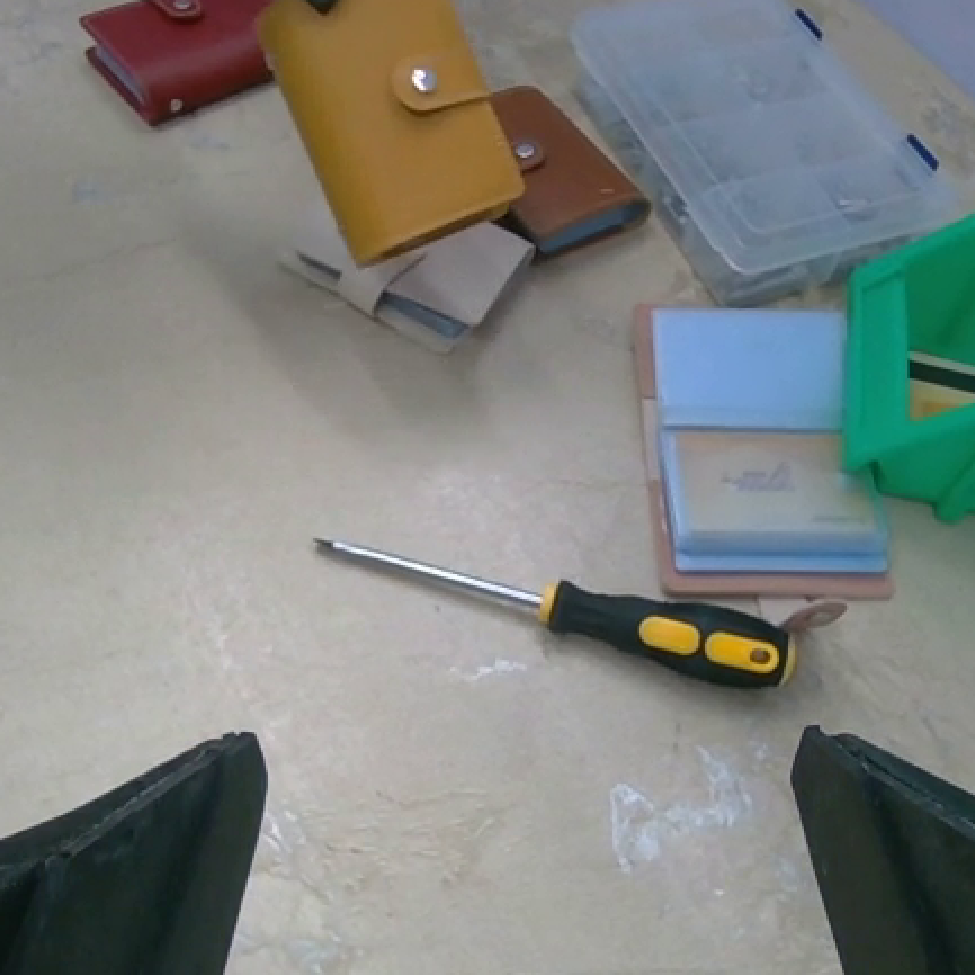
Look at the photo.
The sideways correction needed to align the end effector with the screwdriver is 6.8 centimetres to the right.
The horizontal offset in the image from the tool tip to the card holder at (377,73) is 6.3 centimetres to the left.
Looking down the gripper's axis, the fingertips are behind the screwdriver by 15.0 centimetres.
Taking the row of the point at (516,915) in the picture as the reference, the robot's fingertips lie above it.
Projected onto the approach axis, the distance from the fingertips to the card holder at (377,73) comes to 31.2 centimetres.
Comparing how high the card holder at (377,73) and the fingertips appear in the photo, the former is higher.
